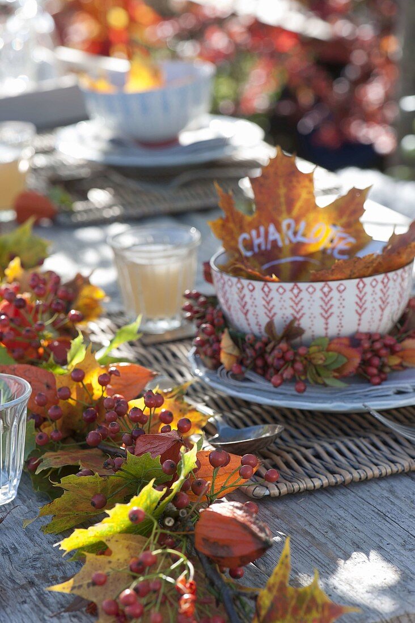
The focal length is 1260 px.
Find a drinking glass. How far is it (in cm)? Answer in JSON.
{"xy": [155, 272], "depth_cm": 111.0}
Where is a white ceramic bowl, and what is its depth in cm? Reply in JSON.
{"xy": [313, 303], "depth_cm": 93.2}
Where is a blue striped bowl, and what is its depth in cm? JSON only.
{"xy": [156, 104], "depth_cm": 142.3}
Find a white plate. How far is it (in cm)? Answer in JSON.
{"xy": [168, 156], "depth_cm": 144.2}
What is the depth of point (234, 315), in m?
0.964
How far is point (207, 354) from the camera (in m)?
0.964
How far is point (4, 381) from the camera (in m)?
0.870
